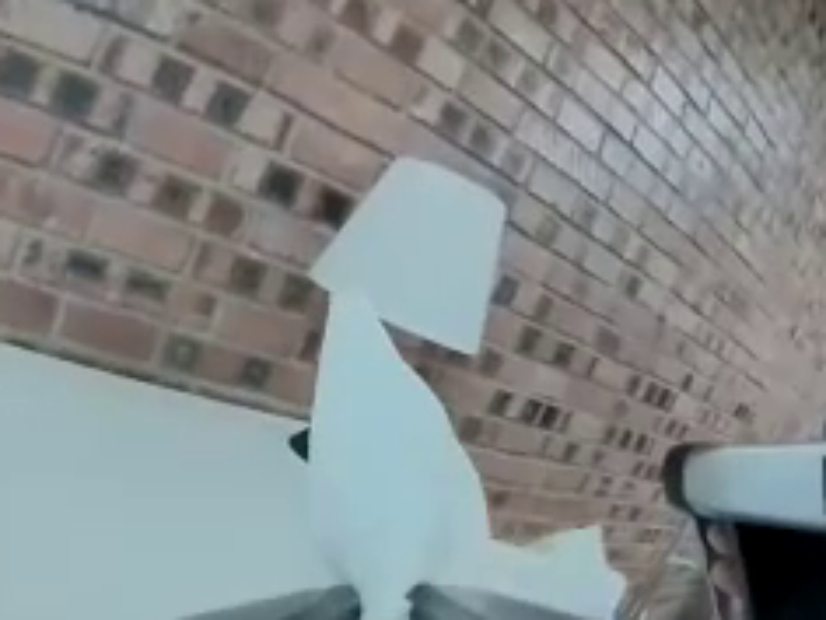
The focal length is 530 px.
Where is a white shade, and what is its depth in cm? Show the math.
Location: (421, 246)
Endpoints: (352, 213), (492, 284)
Apparent size = √((492 - 352)² + (284 - 213)²) = 157 px
Actual size ≈ 17.2 cm
Distance from the camera = focal length × actual size / apparent size = 530 × 17.2 / 157 = 58.1 cm
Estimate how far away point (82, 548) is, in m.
0.313
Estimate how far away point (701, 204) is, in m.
1.014
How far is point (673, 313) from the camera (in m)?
1.070
